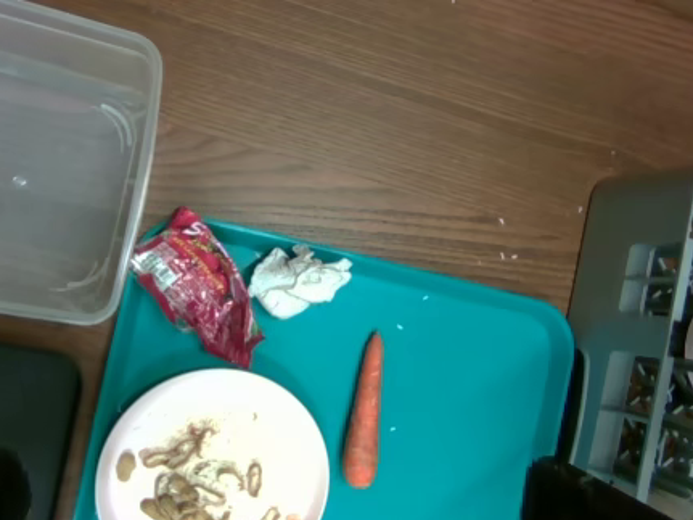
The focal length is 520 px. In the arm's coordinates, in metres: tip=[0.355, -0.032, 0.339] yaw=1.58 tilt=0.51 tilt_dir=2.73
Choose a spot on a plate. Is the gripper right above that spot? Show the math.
Plate: pixel (222, 400)
Where the gripper would land: (181, 333)
Gap right in the picture ~ 0.034 m
Gap up in the picture ~ -0.053 m
Picture right, in the arm's axes = (cos(yaw), sin(yaw)) = (cos(1.58), sin(1.58)) = (-0.009, 1.000)
Picture up, in the arm's axes = (-sin(yaw), cos(yaw)) = (-1.000, -0.009)
Move = gap right * picture right + gap up * picture up = 0.034 * (-0.009, 1.000) + (-0.053) * (-1.000, -0.009) = (0.053, 0.034) m
New position = tip + move = (0.355, -0.032) + (0.053, 0.034) = (0.408, 0.002) m
Distance to move = sqrt(0.053**2 + 0.034**2) = 0.063 m
Lined up (within 0.02 m)? 0.063 >= 0.02, so no
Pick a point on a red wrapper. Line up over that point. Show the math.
Red wrapper: pixel (184, 266)
Where the gripper would land: (181, 333)
Gap right in the picture ~ 0.000 m
Gap up in the picture ~ 0.054 m
Picture right, in the arm's axes = (cos(yaw), sin(yaw)) = (cos(1.58), sin(1.58)) = (-0.009, 1.000)
Picture up, in the arm's axes = (-sin(yaw), cos(yaw)) = (-1.000, -0.009)
Move = gap right * picture right + gap up * picture up = 0.000 * (-0.009, 1.000) + 0.054 * (-1.000, -0.009) = (-0.054, 0.000) m
New position = tip + move = (0.355, -0.032) + (-0.054, 0.000) = (0.301, -0.032) m
Distance to move = sqrt((-0.054)**2 + 0.000**2) = 0.054 m
Lined up already (within 0.02 m)? 0.054 >= 0.02, so no
